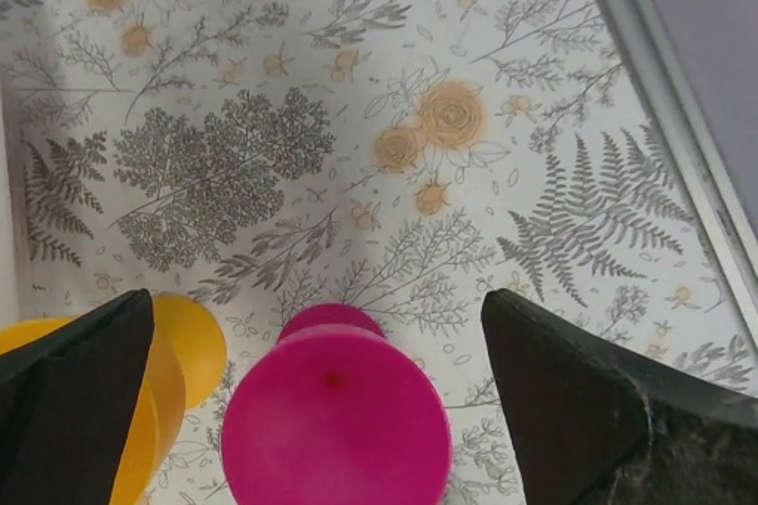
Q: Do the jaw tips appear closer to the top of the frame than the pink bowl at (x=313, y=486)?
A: Yes
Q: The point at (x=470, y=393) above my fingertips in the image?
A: No
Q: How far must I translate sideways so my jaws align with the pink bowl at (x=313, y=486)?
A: 0.2 cm left
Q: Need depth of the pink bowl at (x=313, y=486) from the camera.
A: About 22.4 cm
